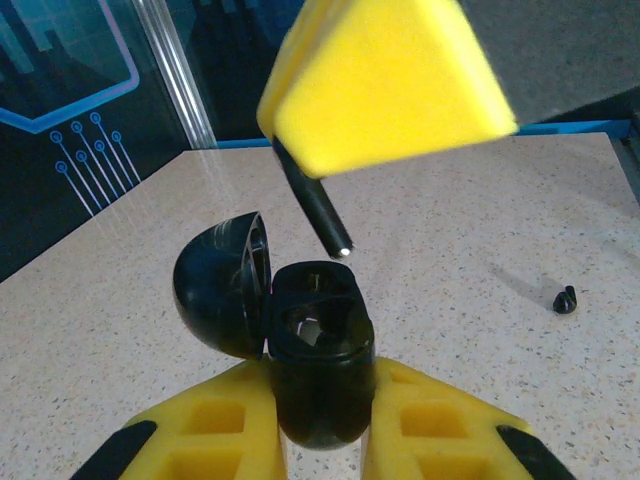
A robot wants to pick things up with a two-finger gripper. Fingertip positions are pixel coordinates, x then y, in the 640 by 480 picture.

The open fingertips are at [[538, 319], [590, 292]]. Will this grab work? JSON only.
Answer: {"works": false, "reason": "slips"}

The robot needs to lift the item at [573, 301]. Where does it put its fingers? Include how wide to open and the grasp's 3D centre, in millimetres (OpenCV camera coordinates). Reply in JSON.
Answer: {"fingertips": [[531, 294], [603, 316]], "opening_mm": 47, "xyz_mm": [183, 49, 288]}

